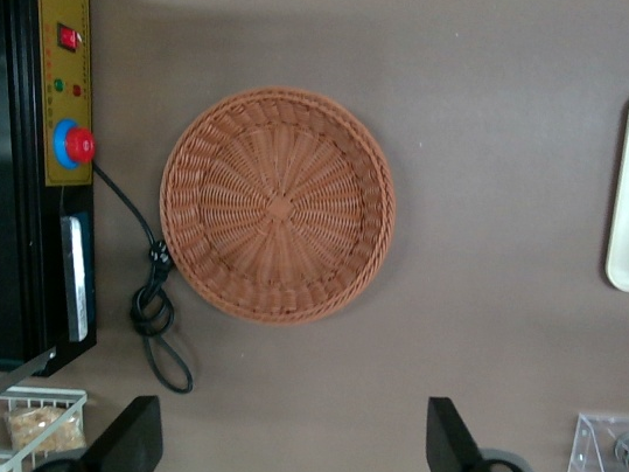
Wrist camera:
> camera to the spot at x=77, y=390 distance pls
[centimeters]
67.3 centimeters from the camera.
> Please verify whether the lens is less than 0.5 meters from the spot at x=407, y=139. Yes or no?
No.
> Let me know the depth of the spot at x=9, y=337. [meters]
0.522 meters from the camera.
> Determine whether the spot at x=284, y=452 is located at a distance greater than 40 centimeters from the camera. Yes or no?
Yes.
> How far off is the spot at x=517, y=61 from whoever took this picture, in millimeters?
I'd estimate 573 millimeters.
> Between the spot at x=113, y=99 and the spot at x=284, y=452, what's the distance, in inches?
Looks like 21.8 inches.
